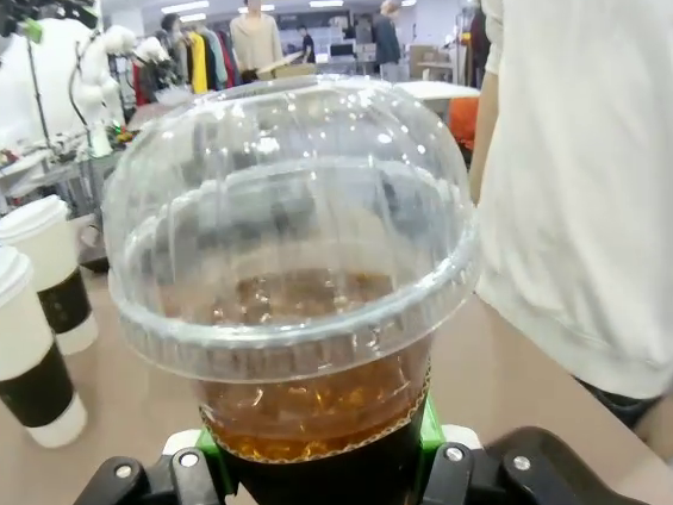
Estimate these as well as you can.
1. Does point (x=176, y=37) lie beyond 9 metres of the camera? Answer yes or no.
No
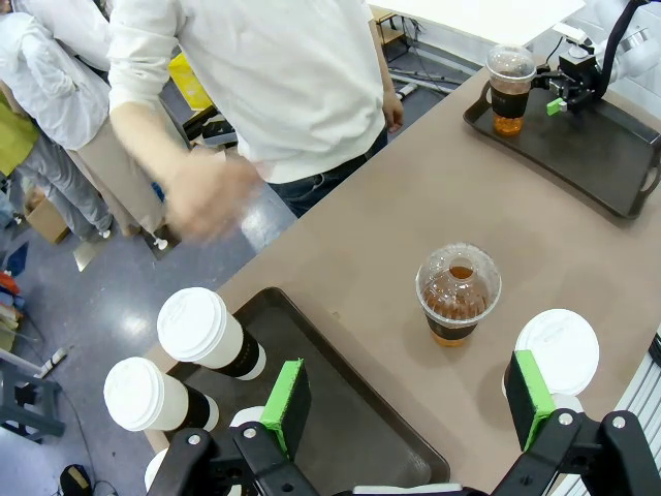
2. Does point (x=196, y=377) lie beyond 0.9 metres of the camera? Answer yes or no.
No
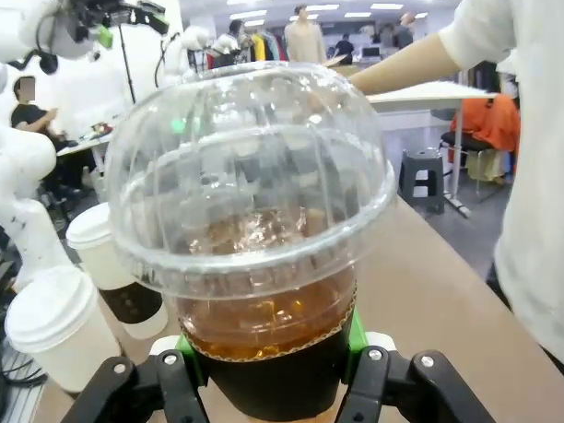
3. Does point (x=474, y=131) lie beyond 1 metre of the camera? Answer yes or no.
Yes
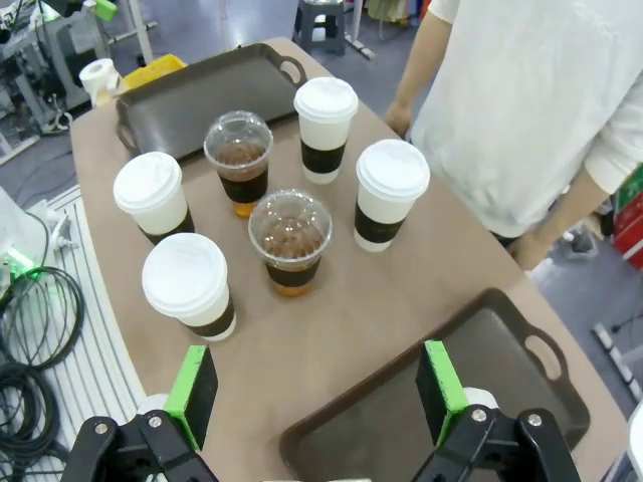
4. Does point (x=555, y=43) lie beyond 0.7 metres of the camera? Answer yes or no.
No
